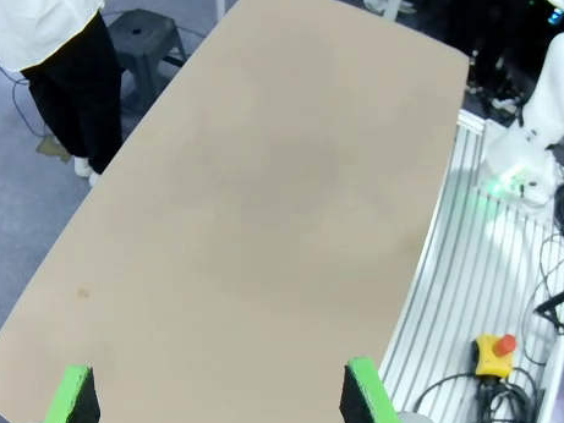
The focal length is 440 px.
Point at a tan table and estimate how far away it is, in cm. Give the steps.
Pixel: (246, 257)
Edge pixels: (104, 176), (393, 330)
Size in the image = sqrt((393 - 104)^2 + (330 - 176)^2) = 327 px
Real size ≈ 59.0 cm
Distance = focal length * real size / size in the image = 440 * 59.0 / 327 = 79.4 cm
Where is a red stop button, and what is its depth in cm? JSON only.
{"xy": [499, 349], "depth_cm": 72.6}
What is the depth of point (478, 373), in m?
0.749
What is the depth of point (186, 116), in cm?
86.8
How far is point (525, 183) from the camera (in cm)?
88.5
